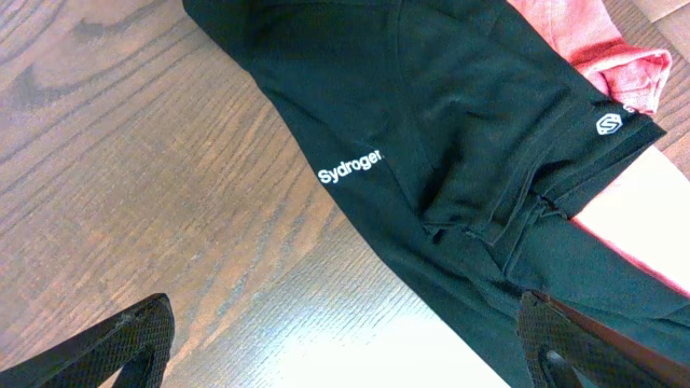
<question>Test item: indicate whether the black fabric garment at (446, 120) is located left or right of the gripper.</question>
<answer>The black fabric garment at (446, 120)? right.</answer>
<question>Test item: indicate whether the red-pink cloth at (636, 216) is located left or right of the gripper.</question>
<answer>The red-pink cloth at (636, 216)? right.</answer>
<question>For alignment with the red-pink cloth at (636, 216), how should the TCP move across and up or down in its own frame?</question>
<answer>Move the gripper 25.6 centimeters to the right and 7.3 centimeters down.</answer>
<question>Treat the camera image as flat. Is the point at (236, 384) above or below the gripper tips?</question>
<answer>The point at (236, 384) appears below the gripper tips in the camera image.</answer>
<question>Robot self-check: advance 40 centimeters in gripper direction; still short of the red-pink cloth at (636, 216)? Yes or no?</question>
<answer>No.</answer>
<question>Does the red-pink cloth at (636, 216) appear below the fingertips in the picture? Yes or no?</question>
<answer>No.</answer>
